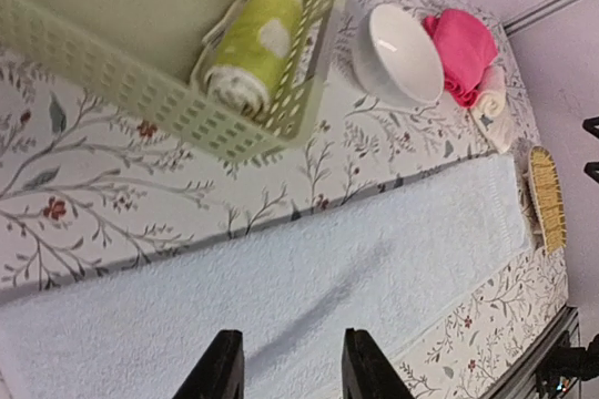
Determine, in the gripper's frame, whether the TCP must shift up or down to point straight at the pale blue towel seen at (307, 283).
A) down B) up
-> A
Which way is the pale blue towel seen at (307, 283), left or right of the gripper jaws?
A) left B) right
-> B
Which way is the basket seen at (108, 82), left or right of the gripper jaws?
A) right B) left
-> B
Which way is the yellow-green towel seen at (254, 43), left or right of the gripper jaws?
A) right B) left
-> B
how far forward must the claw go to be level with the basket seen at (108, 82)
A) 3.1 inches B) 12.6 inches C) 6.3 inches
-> C
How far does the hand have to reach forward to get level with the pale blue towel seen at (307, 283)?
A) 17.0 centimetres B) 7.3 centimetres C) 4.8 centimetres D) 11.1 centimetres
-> A
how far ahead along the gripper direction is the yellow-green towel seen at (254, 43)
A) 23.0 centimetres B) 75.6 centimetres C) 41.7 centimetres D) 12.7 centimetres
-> A
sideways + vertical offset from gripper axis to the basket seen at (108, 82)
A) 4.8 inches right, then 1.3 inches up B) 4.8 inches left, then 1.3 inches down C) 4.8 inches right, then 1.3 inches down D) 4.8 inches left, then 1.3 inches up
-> D
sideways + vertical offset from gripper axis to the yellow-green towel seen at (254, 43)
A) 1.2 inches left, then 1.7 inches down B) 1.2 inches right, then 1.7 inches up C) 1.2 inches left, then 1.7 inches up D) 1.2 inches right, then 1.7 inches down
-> C
